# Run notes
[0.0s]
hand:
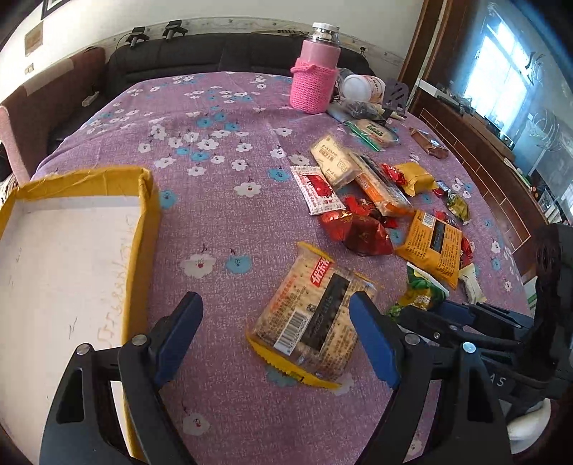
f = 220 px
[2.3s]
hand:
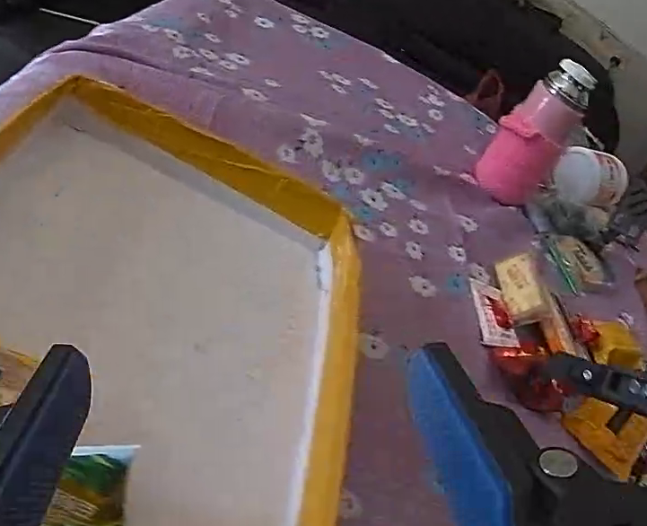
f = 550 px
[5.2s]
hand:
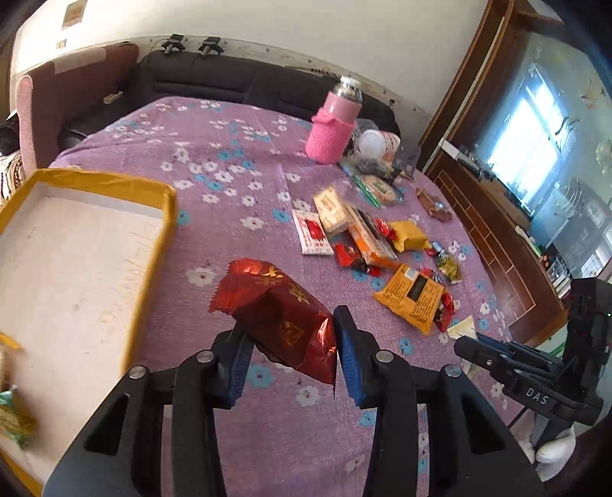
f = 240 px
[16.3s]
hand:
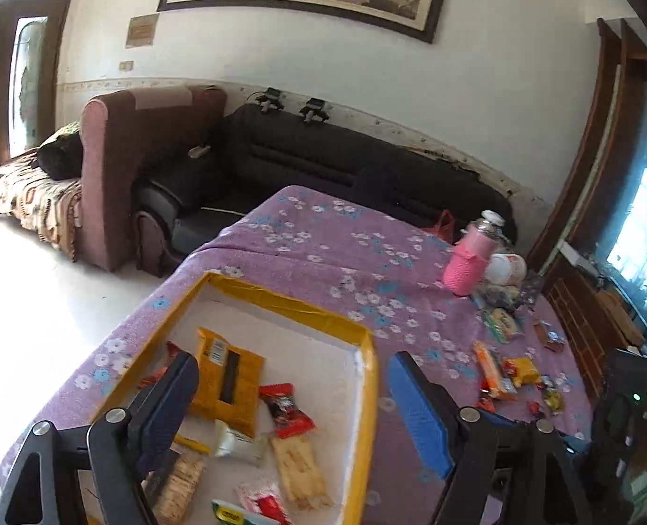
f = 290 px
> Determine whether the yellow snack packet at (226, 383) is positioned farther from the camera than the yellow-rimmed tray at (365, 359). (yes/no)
no
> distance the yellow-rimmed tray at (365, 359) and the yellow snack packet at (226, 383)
16.3 cm
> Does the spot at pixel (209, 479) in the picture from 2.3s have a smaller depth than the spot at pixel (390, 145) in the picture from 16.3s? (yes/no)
yes
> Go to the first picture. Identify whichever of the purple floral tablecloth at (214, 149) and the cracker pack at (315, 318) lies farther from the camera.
the purple floral tablecloth
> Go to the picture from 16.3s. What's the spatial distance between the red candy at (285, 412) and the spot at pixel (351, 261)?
35.0 cm
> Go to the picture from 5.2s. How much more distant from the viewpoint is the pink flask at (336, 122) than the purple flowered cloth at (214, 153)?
5.9 cm
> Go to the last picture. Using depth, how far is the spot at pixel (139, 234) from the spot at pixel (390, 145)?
144.2 cm
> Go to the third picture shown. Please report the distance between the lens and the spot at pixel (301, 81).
119.4 cm
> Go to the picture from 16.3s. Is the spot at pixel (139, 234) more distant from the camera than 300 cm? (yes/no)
no
